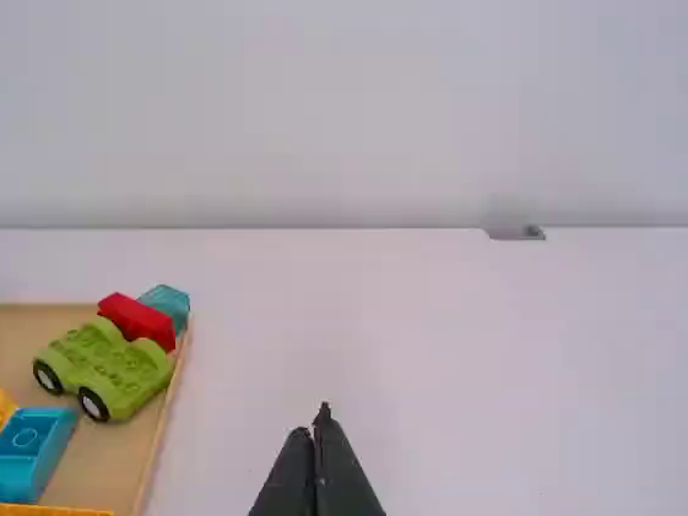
<question>Relative to the gripper, how far over to the left or right is the brown tray at (25, 327)?</question>
<answer>0.248 m left.</answer>
<question>How far in front of the tool tip does the brown tray at (25, 327) sit along the approach axis, ignoring sideways offset?</question>
<answer>About 0.276 m.</answer>
